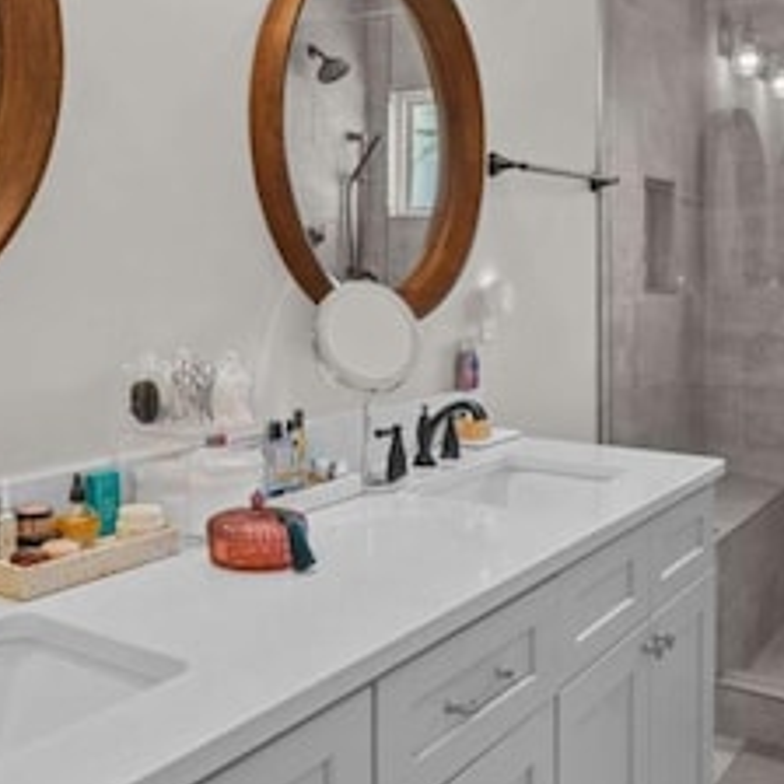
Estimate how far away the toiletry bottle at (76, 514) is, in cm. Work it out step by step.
Opposite edges: (73, 474), (97, 541)
True size ≈ 9.4 cm
Apparent size = sqrt((97 - 73)^2 + (541 - 474)^2) = 71 px
Focal length ≈ 1100 px
Distance from the camera = focal length * true size / apparent size = 1100 * 9.4 / 71 = 145.6 cm
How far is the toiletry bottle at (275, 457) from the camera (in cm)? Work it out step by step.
Opposite edges: (273, 419), (275, 494)
True size ≈ 12.8 cm
Apparent size = sqrt((275 - 273)^2 + (494 - 419)^2) = 75 px
Distance from the camera = focal length * true size / apparent size = 1100 * 12.8 / 75 = 187.7 cm
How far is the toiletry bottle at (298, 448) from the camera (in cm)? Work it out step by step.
Opposite edges: (295, 409), (305, 486)
True size ≈ 13.3 cm
Apparent size = sqrt((305 - 295)^2 + (486 - 409)^2) = 78 px
Distance from the camera = focal length * true size / apparent size = 1100 * 13.3 / 78 = 187.6 cm
